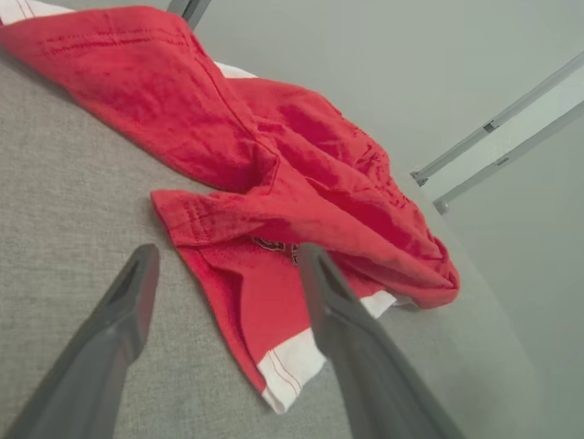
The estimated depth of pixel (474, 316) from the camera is 41.5 cm.
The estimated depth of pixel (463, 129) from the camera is 122.8 cm.
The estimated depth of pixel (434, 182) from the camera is 131.4 cm.
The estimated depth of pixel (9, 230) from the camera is 11.9 cm.
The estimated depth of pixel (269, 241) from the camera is 21.3 cm.
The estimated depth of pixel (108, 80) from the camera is 17.0 cm.
